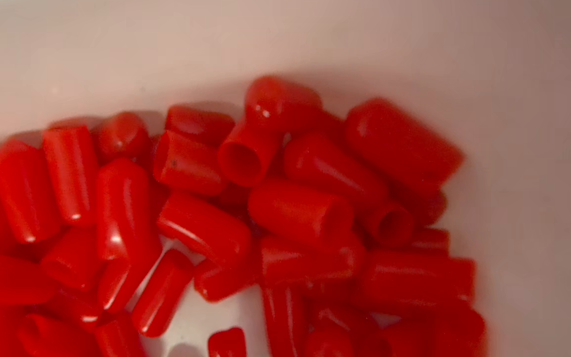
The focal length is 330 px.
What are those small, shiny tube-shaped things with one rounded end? They look like red plastic or rubber end caps.
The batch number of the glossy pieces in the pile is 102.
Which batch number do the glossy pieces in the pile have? Their batch number is 102.
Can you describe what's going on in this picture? A pile of small, glossy red caps lies on a pale surface, which may be the inside of a container. Some show their hollow open ends while others show rounded closed tips. The upper part and right edge of the view are mostly bare.
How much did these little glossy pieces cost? I can't tell their price from the photo.
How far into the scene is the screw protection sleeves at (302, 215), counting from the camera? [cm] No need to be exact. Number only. 7
